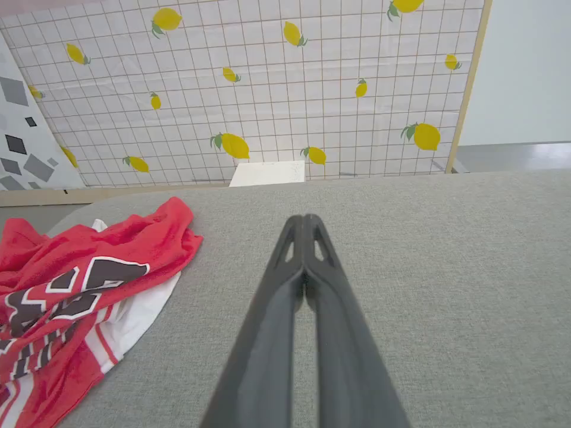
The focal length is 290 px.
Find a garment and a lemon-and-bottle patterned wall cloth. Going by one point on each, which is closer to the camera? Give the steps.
Garment: pixel (49, 323), depth ~ 19.1 cm
Lemon-and-bottle patterned wall cloth: pixel (187, 88), depth ~ 80.7 cm
Compare the depths: 19.1 < 80.7
Answer: garment
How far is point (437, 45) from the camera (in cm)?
72.6
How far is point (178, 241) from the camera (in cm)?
28.2
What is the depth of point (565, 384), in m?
0.180
